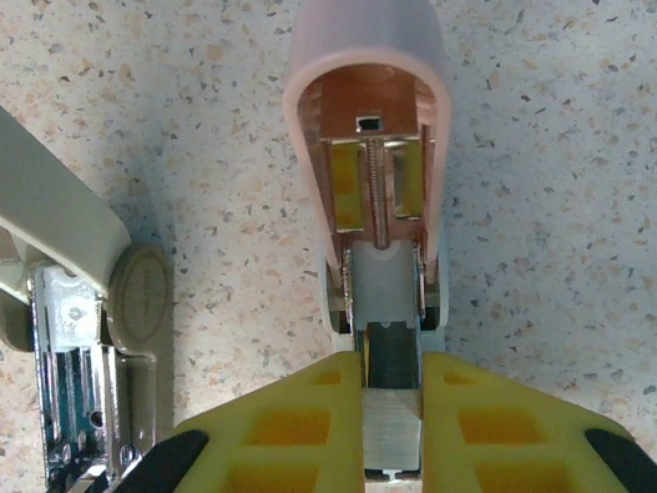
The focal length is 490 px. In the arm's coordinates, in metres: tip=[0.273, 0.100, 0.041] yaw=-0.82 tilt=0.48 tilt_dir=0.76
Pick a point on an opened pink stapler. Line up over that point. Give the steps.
Opened pink stapler: at (365, 56)
Going straight down, the gripper lands at: (393, 371)
Offset right in the image ≈ -0.003 m
Offset up in the image ≈ 0.051 m
Image right, in the arm's axes = (cos(yaw), sin(yaw)) = (cos(-0.82), sin(-0.82)) = (0.682, -0.731)
Image up, in the arm's axes = (-sin(yaw), cos(yaw)) = (0.731, 0.682)
Move = offset right × image right + offset up × image up = -0.003 × (0.682, -0.731) + 0.051 × (0.731, 0.682) = (0.035, 0.037) m
Target = tip + move = (0.273, 0.100) + (0.035, 0.037) = (0.308, 0.137) m
Distance to move = √(0.035² + 0.037²) = 0.051 m
Lined up already (within 0.02 m)? 0.051 ≥ 0.02, so no
